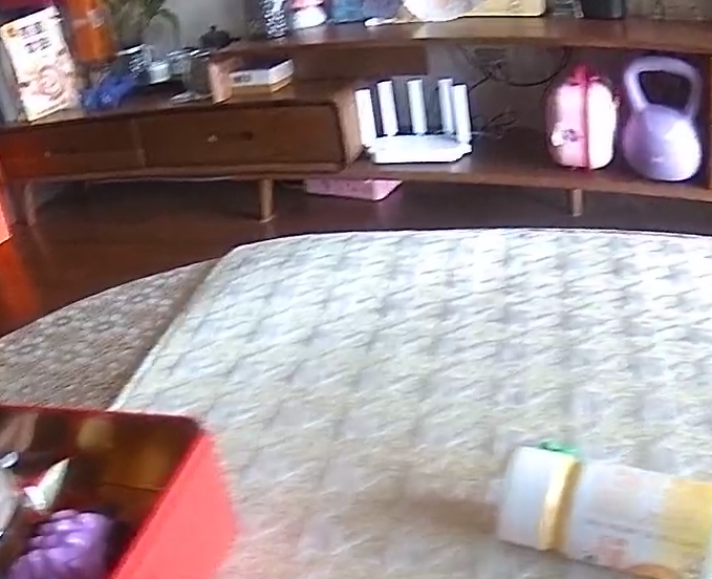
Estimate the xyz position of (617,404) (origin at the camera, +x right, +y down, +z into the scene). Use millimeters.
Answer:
(154, 63, 438)

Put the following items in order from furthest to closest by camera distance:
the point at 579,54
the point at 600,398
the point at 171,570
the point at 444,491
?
the point at 579,54 > the point at 600,398 > the point at 444,491 > the point at 171,570

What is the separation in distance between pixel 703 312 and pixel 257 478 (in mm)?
333

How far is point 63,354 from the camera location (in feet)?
1.903

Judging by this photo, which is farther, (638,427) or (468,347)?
(468,347)

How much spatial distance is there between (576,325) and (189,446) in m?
0.282

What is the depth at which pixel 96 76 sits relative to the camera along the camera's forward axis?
2.257 meters

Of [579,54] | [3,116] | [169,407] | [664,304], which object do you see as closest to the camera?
[169,407]

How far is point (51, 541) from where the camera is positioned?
0.306 metres

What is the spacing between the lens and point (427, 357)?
50.3cm

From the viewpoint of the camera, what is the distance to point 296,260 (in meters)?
0.625

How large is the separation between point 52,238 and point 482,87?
1302 millimetres

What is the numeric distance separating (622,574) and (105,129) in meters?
1.984

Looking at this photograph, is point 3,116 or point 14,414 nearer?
point 14,414

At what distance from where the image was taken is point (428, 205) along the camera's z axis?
202.9 centimetres

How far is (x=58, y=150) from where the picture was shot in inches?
84.36

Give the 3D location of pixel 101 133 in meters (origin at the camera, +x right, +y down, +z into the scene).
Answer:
(-0.690, -0.448, 2.065)

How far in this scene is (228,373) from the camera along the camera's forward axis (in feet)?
1.681

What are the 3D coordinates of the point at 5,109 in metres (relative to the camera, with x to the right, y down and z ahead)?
(-1.058, -0.590, 2.215)

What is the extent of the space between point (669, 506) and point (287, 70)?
5.811ft

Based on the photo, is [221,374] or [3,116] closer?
[221,374]

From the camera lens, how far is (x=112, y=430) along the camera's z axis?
379mm

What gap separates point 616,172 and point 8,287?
1.557 metres
